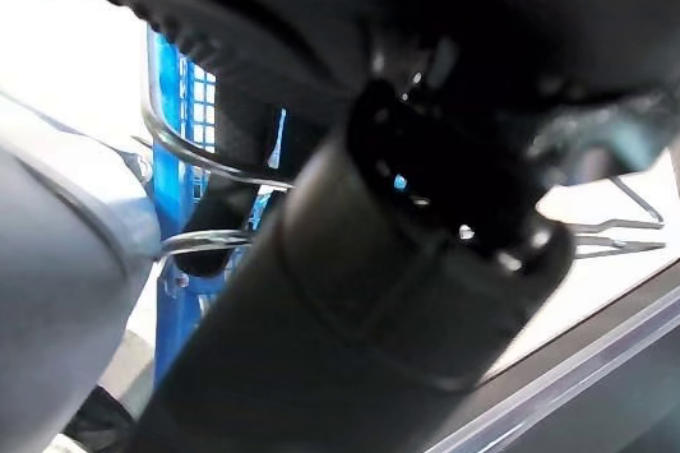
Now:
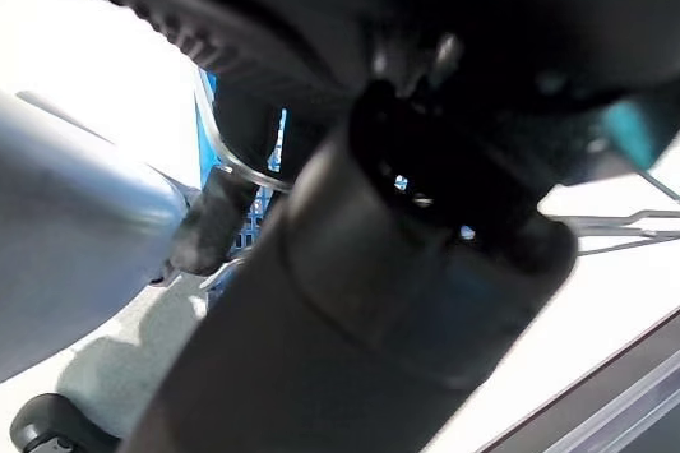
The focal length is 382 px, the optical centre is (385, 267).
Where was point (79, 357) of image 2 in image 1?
hidden
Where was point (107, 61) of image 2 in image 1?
[86, 27]
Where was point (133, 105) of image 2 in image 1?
[110, 71]
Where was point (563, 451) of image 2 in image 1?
[504, 412]
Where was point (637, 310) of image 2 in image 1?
[585, 291]
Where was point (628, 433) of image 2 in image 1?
[562, 398]
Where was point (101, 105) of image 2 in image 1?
[79, 70]
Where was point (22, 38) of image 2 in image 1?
[3, 1]
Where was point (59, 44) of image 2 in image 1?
[39, 8]
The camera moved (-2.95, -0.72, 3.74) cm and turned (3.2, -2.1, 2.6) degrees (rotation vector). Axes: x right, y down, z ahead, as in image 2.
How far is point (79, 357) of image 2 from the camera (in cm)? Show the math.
Match in image 1: hidden, so can't triangulate
Depth by eye ≈ 41.4 cm
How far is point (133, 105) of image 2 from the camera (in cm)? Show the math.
Match in image 1: (110, 71)
Lens distortion: small
Without the rotation = (110, 71) rotated by (-3.2, 2.1, -2.6) degrees = (130, 113)
Shift in y = 113 − 105 = 8 px, too small to triangulate
Depth by eye ≈ 42.0 cm
